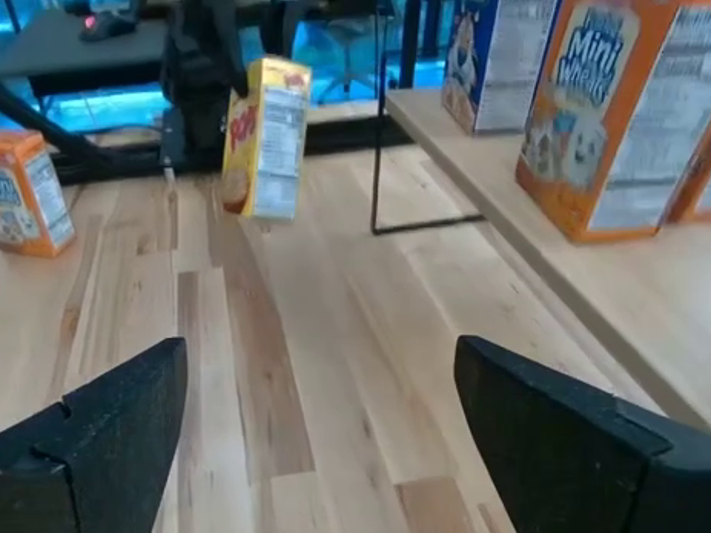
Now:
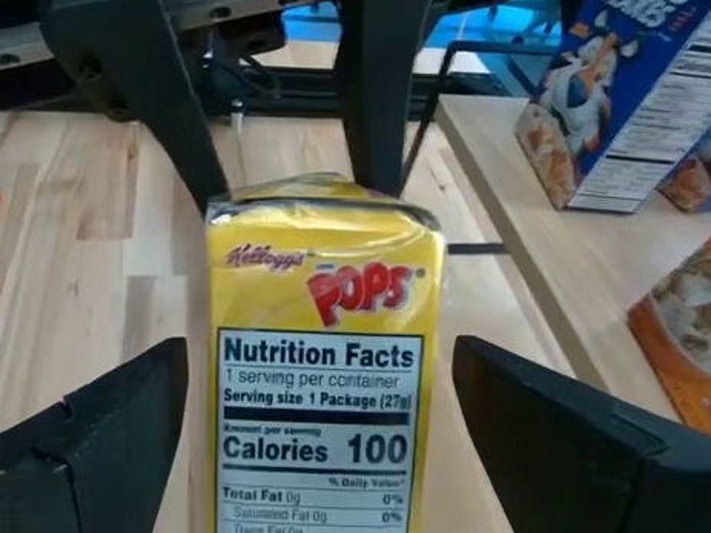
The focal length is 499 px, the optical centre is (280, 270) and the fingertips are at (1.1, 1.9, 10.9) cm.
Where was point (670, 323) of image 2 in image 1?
[531, 162]
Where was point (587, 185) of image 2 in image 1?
[480, 110]
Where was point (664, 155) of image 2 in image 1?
[521, 77]
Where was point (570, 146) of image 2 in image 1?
[465, 90]
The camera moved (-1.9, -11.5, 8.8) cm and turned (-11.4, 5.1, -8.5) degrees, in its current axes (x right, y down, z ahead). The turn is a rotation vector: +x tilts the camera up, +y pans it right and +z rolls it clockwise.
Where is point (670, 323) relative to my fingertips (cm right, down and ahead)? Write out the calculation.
Same point in image 1: (531, 162)
Lens distortion: small
With the camera's turn undone = (531, 162) rotated by (11.4, -5.1, 8.5) degrees = (510, 96)
Parallax in y = 96 - 323 = -227 px
Pixels from centre = 96 - 270 = -174 px
Depth = (focal length * move down - pixels from centre * move ahead) / parallax = (499 * (-11.5) - (-174) * 8.8) / (-227) = (-5738.5 - (-1531.2)) / (-227) = -4207.3 / (-227) = 18.5 cm
Right of the camera = (x - centre x) * depth / focal length = (670 - 280) * 18.5 / 499 = 14.5 cm
Down from the camera = (y - centre y) * depth / focal length = (323 - 270) * 18.5 / 499 = 2.0 cm
From the fingertips = (right, down, depth) - fingertips = (14.5, 2.0, 18.5) - (1.1, 1.9, 10.9) = (13.4, 0.1, 7.6) cm
Between the fingers? no
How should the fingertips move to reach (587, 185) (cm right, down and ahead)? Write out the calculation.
Same point in image 1: (480, 110)
Lens distortion: small
With the camera's turn undone = (480, 110) rotated by (11.4, -5.1, 8.5) degrees = (474, 31)
Parallax in y = 31 - 185 = -154 px
Pixels from centre = 31 - 270 = -239 px
Depth = (focal length * move down - pixels from centre * move ahead) / parallax = (499 * (-11.5) - (-239) * 8.8) / (-154) = (-5738.5 - (-2103.2)) / (-154) = -3635.3 / (-154) = 23.6 cm
Right of the camera ≈ 14.7 cm
Down from the camera ≈ -4.1 cm
From the fingertips = (right, down, depth) - fingertips = (14.7, -4.1, 23.6) - (1.1, 1.9, 10.9) = (13.6, -6.0, 12.7) cm
Between the fingers? no
